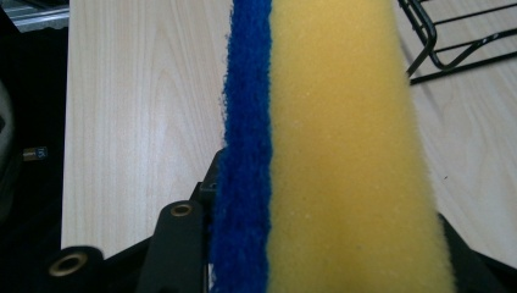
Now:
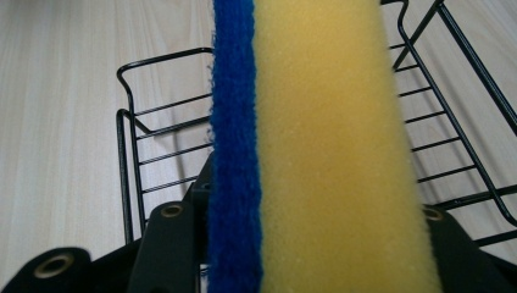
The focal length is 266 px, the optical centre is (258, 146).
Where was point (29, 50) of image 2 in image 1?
out of view
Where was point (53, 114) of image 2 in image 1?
out of view
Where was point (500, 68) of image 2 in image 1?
out of view
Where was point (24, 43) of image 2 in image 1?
out of view
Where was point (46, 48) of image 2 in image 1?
out of view
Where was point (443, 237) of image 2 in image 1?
on the gripper
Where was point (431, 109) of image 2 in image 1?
out of view
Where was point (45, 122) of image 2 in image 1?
out of view
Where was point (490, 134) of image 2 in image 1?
out of view
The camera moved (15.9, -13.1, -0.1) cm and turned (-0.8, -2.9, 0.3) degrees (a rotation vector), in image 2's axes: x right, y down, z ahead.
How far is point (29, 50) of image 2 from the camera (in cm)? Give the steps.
Same point in image 1: out of view, so can't triangulate
Estimated depth ≈ 25.2 cm
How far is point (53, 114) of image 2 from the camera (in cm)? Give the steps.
Same point in image 1: out of view, so can't triangulate
Estimated depth ≈ 22.4 cm
